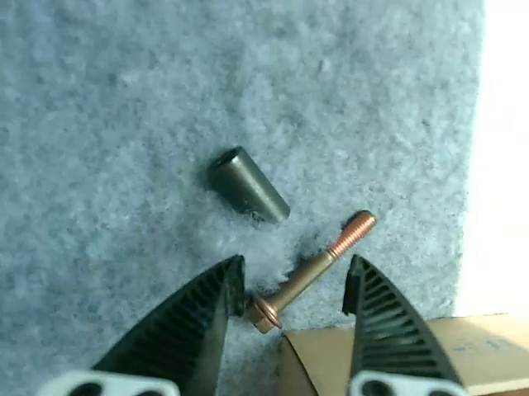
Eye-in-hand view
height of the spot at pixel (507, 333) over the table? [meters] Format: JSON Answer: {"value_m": 0.020}
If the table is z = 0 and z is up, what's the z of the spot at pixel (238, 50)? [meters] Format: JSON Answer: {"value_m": 0.000}
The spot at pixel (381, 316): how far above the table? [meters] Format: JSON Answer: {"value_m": 0.077}
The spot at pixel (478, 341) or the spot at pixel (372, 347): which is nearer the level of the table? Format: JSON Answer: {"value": "spot at pixel (478, 341)"}
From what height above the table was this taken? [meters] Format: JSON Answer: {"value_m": 0.151}
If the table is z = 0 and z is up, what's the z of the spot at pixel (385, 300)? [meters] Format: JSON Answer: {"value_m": 0.071}
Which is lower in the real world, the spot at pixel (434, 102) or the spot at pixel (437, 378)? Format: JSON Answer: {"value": "spot at pixel (434, 102)"}
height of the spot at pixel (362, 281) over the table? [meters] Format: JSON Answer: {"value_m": 0.060}
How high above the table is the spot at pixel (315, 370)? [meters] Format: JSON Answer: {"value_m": 0.028}
